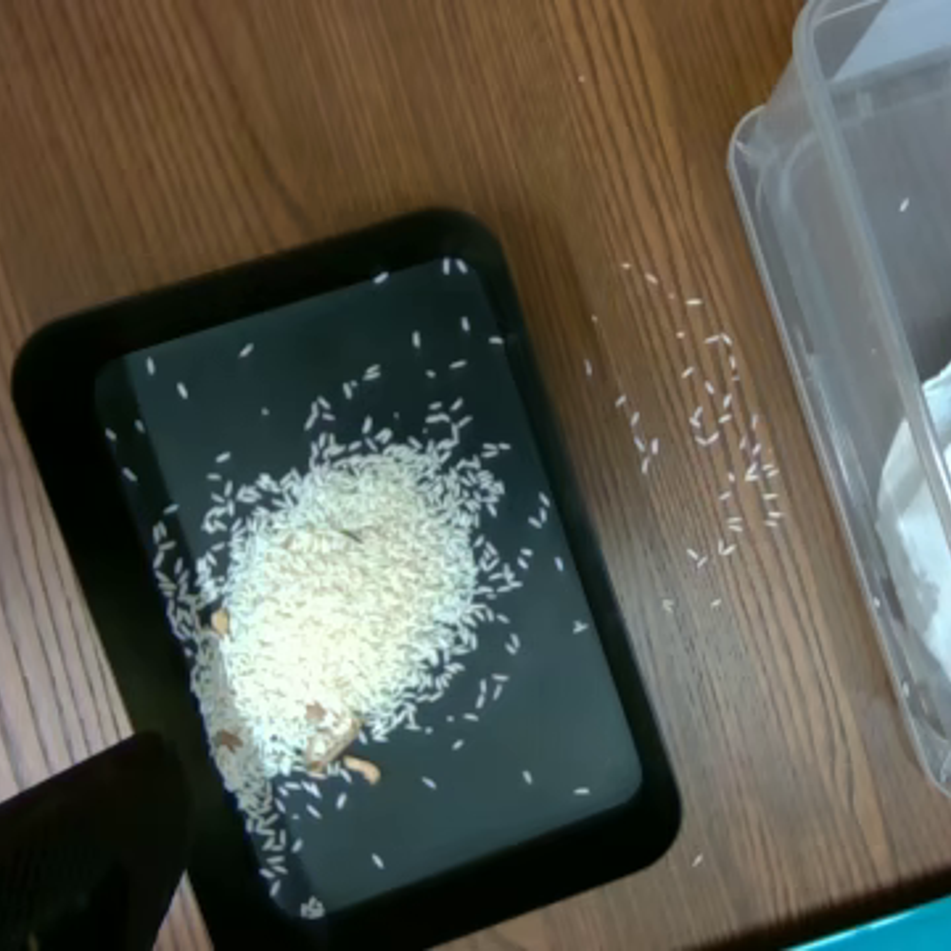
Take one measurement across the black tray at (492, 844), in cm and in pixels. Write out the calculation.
True size ≈ 19.3 cm
Edges: (116, 674), (588, 520)
Size in the image = sqrt((588 - 116)^2 + (674 - 520)^2) = 496 px
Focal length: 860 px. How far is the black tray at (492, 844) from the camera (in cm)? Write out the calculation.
Distance from the camera = focal length * true size / size in the image = 860 * 19.3 / 496 = 33.5 cm
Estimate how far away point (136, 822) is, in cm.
8.5
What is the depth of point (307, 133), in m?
0.356
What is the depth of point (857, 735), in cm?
38.8
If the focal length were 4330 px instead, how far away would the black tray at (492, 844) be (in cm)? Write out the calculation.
Distance from the camera = focal length * true size / size in the image = 4330 * 19.3 / 496 = 168.5 cm
